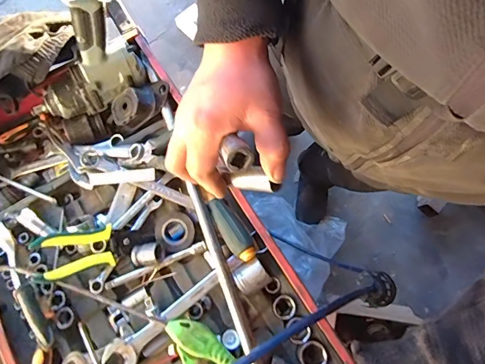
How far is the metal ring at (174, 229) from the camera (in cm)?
56.8
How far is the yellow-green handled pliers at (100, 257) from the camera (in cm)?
53.7
